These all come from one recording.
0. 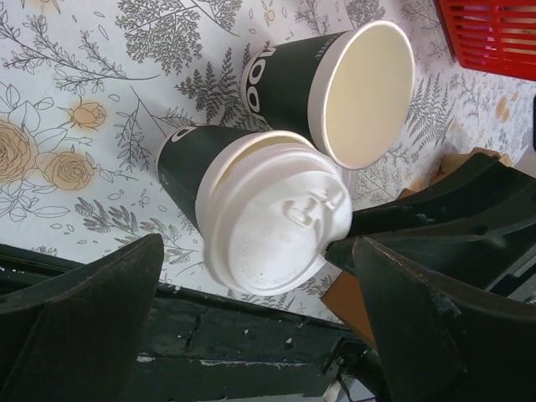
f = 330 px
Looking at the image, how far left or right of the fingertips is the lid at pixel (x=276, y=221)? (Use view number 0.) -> 9 millimetres to the right
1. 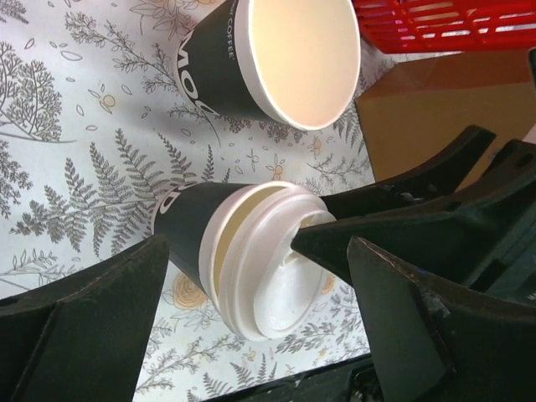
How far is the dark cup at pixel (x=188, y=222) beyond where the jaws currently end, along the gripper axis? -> Around 33 millimetres
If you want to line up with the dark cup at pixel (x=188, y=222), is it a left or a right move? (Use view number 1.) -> Left
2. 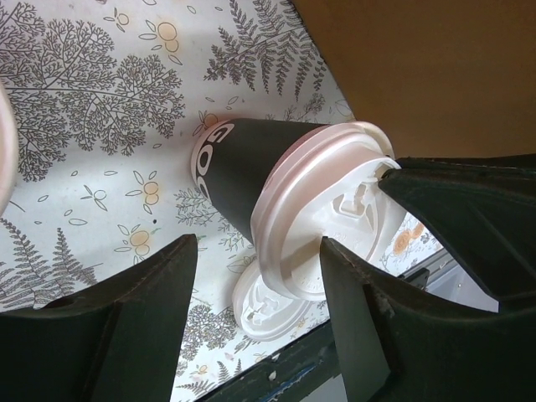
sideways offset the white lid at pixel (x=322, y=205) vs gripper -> 27 millimetres to the right
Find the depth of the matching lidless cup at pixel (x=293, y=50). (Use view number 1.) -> Around 189 millimetres
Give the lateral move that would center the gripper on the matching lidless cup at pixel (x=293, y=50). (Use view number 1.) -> 19 millimetres to the right
